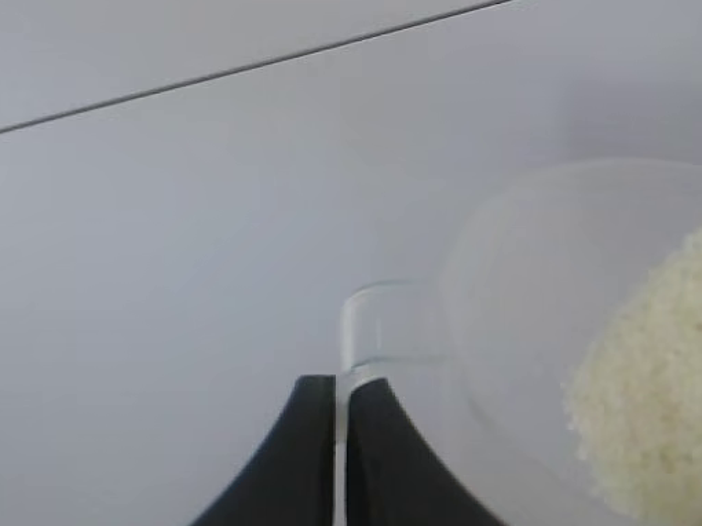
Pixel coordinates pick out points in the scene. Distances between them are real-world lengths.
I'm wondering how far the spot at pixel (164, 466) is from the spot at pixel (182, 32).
8.8 in.
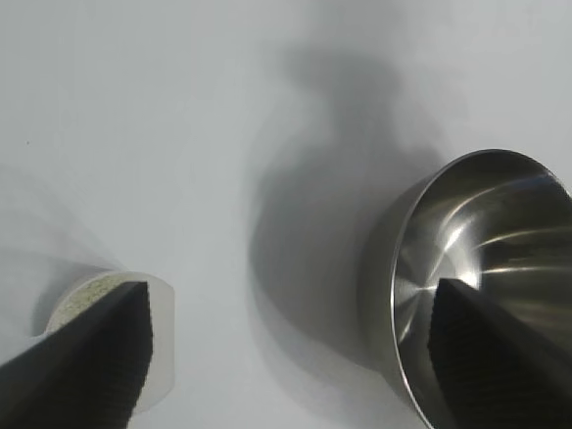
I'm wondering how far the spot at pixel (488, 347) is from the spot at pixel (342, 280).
12.9 in.
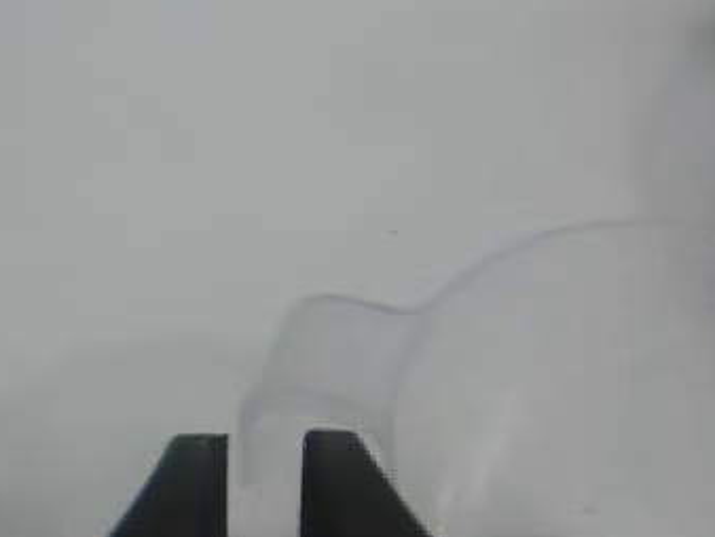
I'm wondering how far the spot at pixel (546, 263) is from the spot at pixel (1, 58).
6.7 in.
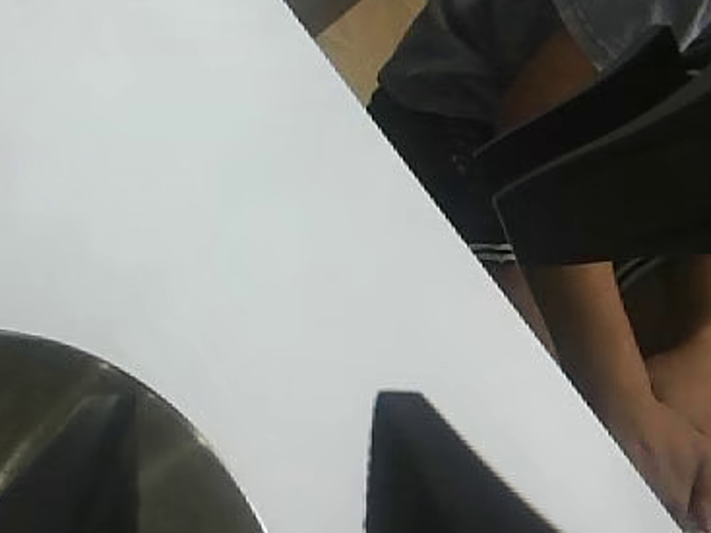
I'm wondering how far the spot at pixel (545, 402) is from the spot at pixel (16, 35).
17.9 in.
